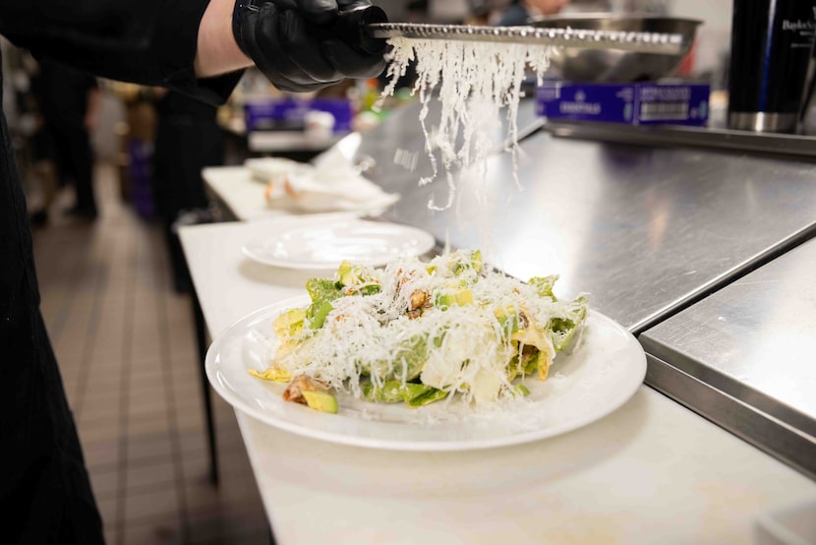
1. longest dimension the white ceramic plate at (x=441, y=420)
313 millimetres, roughly.
2. which is deeper the white ceramic plate at (x=441, y=420) or the blue cardboard box at (x=624, y=101)
The blue cardboard box is more distant.
